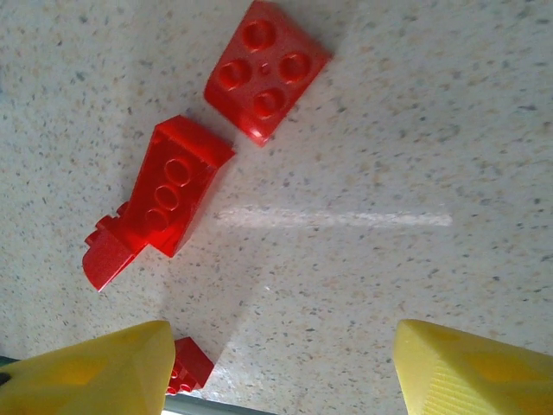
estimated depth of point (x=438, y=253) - 0.155 m
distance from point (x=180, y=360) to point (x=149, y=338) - 0.175 m
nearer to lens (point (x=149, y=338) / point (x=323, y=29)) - Point (x=149, y=338)
